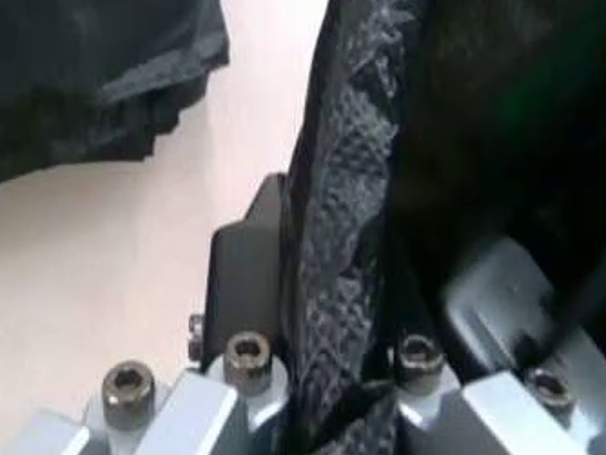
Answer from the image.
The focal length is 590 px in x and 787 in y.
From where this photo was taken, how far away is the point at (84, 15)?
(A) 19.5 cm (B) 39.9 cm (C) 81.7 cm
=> (B) 39.9 cm
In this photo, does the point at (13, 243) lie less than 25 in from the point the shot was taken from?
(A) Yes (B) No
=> (A) Yes
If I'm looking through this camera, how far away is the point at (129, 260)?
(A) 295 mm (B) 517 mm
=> (B) 517 mm
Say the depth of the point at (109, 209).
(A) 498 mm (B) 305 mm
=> (A) 498 mm
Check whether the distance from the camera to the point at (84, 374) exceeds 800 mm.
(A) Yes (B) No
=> (B) No
